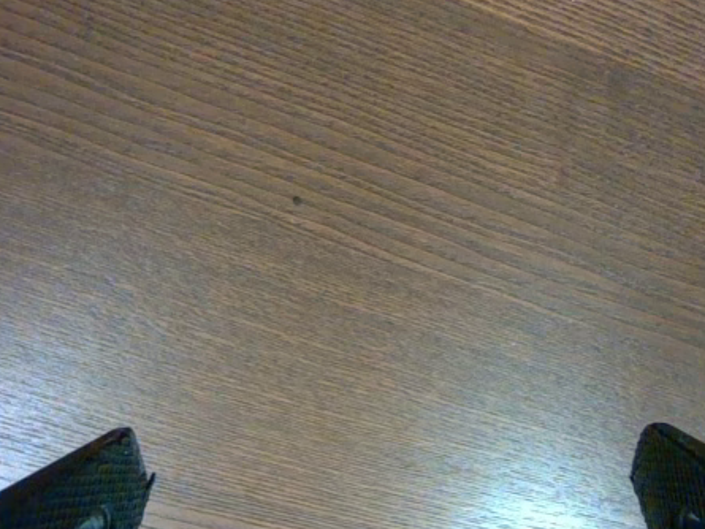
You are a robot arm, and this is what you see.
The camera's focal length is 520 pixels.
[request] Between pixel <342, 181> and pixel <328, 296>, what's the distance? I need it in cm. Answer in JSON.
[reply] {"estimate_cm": 4.9}
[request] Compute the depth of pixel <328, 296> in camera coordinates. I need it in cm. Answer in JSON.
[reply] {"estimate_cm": 22.1}
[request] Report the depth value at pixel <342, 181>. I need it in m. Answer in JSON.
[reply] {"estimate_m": 0.211}
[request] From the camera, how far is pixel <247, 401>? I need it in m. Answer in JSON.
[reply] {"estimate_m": 0.233}
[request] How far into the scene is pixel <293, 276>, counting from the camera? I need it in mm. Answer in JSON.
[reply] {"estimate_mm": 220}
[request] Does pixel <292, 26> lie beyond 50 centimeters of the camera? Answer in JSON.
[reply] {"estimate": false}
